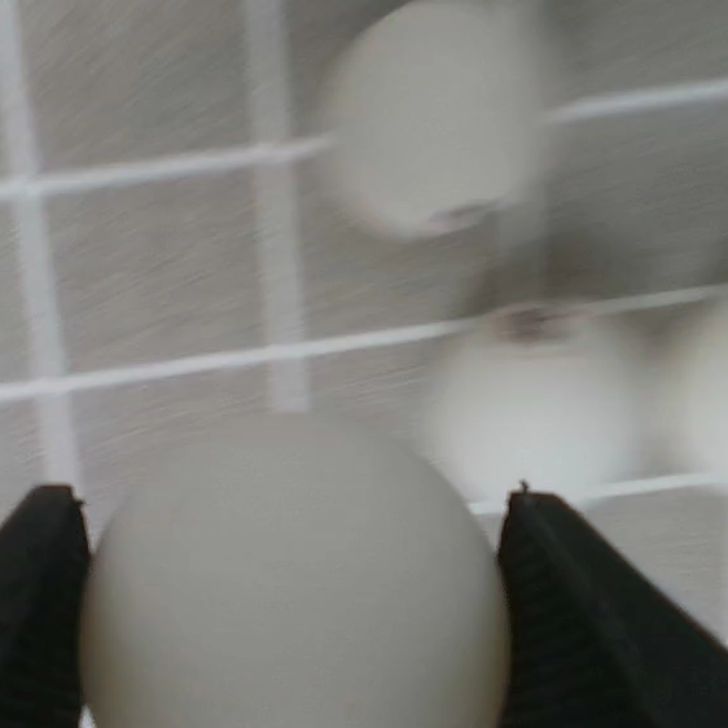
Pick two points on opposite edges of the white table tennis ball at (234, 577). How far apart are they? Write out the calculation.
Actual size ≈ 3.7 cm
Endpoints: (90, 577), (499, 577)
Size in pixels = 499 - 90 = 409 px
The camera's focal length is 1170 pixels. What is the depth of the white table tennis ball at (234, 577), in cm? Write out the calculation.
Distance from the camera = focal length * actual size / size in pixels = 1170 * 3.7 / 409 = 10.6 cm
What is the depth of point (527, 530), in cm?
10.5
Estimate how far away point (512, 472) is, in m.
0.249
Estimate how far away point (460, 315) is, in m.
0.241
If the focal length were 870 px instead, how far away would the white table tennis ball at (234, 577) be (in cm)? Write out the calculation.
Distance from the camera = focal length * actual size / size in pixels = 870 * 3.7 / 409 = 7.9 cm
